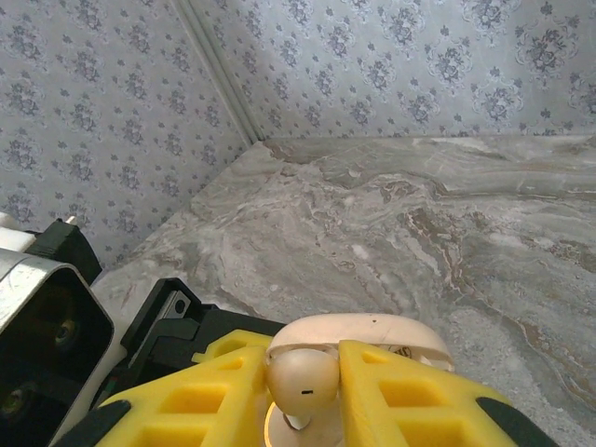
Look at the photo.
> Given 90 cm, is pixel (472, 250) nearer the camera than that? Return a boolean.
True
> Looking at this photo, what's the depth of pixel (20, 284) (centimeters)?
Approximately 8.3 cm.
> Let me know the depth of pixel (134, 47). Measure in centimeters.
Approximately 66.3 cm.
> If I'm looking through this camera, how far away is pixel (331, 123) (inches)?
Approximately 27.1 in.
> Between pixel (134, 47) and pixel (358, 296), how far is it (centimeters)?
Approximately 60.9 cm.
